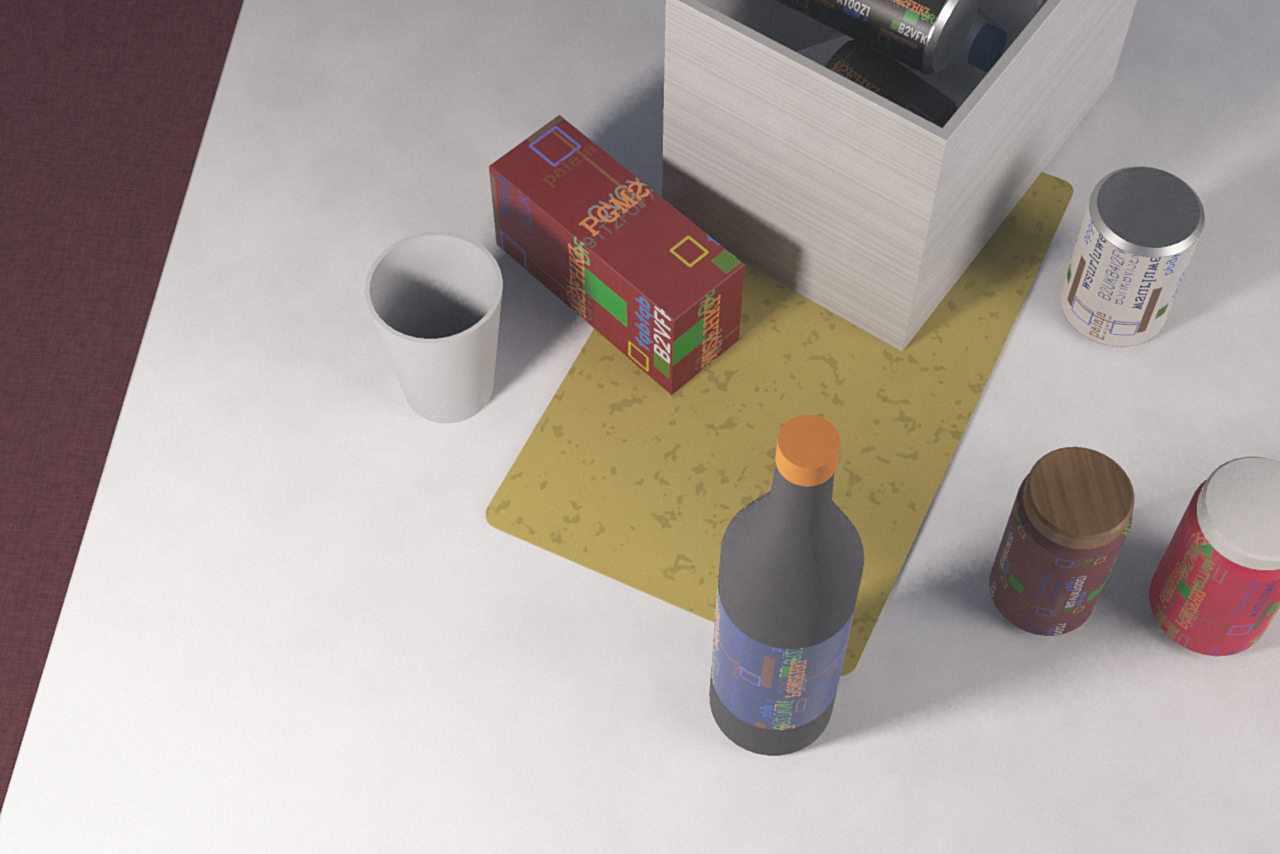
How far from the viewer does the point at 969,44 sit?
1317mm

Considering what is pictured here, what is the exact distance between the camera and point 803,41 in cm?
141.6

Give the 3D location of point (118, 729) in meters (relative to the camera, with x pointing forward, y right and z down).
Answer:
(1.170, -0.316, 0.183)

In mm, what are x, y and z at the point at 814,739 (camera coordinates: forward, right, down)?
(1161, 105, 188)

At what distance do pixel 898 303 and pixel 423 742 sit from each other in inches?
16.54

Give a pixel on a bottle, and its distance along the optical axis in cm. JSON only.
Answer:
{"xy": [785, 600], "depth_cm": 99.4}

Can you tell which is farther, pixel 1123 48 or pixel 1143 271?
pixel 1123 48

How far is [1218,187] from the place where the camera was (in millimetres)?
1392

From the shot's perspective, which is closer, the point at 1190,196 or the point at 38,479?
the point at 1190,196

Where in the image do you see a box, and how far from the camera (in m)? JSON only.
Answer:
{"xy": [617, 253], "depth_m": 1.247}

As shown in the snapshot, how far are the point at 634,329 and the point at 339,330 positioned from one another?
0.686ft

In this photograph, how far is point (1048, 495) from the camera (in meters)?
1.110

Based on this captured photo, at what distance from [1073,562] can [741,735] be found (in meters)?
0.219

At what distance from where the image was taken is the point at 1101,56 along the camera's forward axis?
1.367m

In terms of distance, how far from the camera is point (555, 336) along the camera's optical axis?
132.2 centimetres

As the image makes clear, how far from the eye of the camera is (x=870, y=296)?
1.288 meters

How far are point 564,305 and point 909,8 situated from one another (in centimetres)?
31.4

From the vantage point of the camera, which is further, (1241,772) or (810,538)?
(1241,772)

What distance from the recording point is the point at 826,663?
1.064 m
